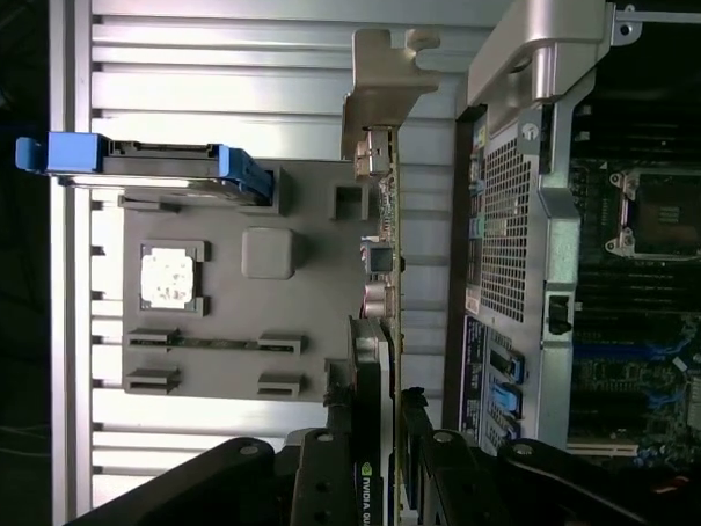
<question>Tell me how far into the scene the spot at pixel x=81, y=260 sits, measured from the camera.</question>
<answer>~40.1 cm</answer>
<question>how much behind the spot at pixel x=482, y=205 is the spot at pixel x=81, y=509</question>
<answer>~6.4 cm</answer>
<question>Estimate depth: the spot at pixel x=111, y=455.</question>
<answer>~41.1 cm</answer>
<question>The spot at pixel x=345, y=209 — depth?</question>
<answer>~38.3 cm</answer>
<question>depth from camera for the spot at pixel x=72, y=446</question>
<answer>~41.2 cm</answer>
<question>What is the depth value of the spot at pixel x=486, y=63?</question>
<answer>~29.6 cm</answer>
